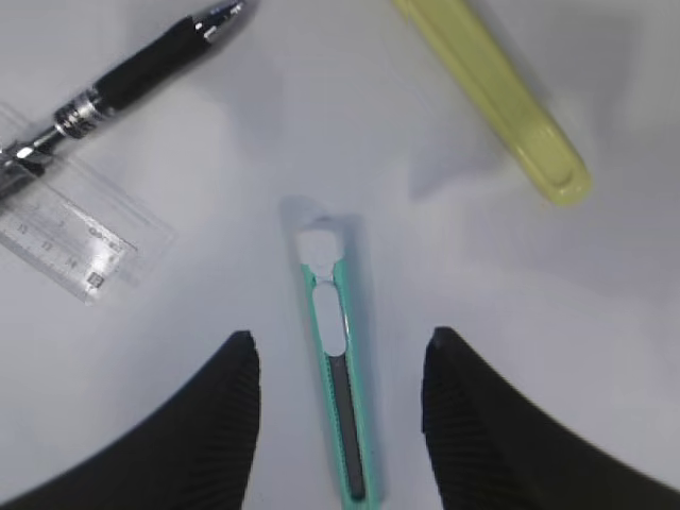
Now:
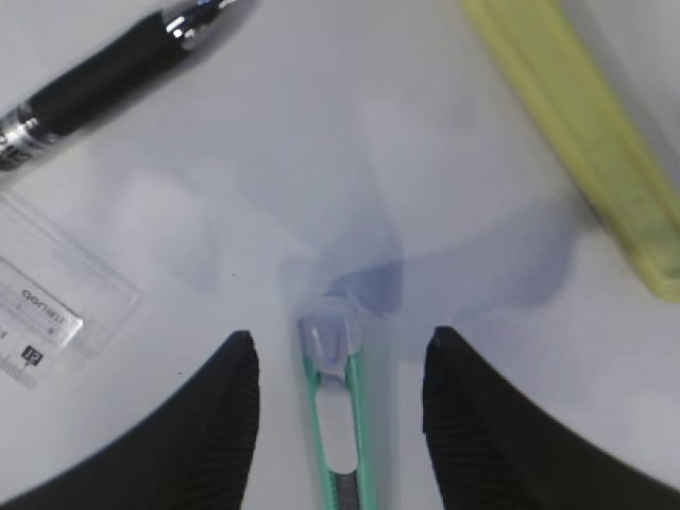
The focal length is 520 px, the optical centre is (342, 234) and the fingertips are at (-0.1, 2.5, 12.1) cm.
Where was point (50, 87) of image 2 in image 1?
[112, 74]
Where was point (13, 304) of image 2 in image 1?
[81, 240]
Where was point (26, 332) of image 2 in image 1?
[91, 262]
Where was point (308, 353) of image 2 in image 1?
[305, 261]
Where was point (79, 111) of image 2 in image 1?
[132, 90]
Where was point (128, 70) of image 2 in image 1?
[168, 58]
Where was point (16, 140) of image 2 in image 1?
[86, 113]
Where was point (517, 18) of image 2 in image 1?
out of view
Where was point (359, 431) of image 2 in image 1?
[346, 321]
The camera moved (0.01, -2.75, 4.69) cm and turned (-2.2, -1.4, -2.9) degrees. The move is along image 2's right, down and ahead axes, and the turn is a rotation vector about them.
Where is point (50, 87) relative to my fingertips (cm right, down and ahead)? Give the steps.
Match in image 1: (112, 74)
Lens distortion: small
Without the rotation = (112, 74) rotated by (2.2, 1.4, 2.9) degrees = (133, 42)
Parallax in x = 133 - 50 = 83 px
Pixels from centre = 133 - 342 = -209 px
Depth = (focal length · move right - pixels from centre · move ahead) / parallax = (520 · 0.01 - (-209) · 4.69) / 83 = (5.2 - (-980.21)) / 83 = 985.41 / 83 = 11.9 cm
Right of the camera = (x - centre x) · depth / focal length = (50 - 342) · 11.9 / 520 = -6.7 cm
Down from the camera = (y - centre y) · depth / focal length = (87 - 234) · 11.9 / 520 = -3.4 cm
Offset = (right, down, depth) - fingertips = (-6.7, -3.4, 11.9) - (-0.1, 2.5, 12.1) = (-6.6, -5.9, -0.2) cm
Between the fingers? no
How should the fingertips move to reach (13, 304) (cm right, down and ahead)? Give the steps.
Match in image 1: (81, 240)
Lens distortion: small
Without the rotation = (81, 240) rotated by (2.2, 1.4, 2.9) degrees = (97, 207)
Parallax in y = 207 - 304 = -97 px
Pixels from centre = 207 - 234 = -27 px
Depth = (focal length · move down - pixels from centre · move ahead) / parallax = (520 · (-2.75) - (-27) · 4.69) / (-97) = (-1430 - (-126.63)) / (-97) = -1303.37 / (-97) = 13.4 cm
Right of the camera = (x - centre x) · depth / focal length = (13 - 342) · 13.4 / 520 = -8.5 cm
Down from the camera = (y - centre y) · depth / focal length = (304 - 234) · 13.4 / 520 = 1.8 cm
Offset = (right, down, depth) - fingertips = (-8.5, 1.8, 13.4) - (-0.1, 2.5, 12.1) = (-8.4, -0.7, 1.3) cm
Between the fingers? no
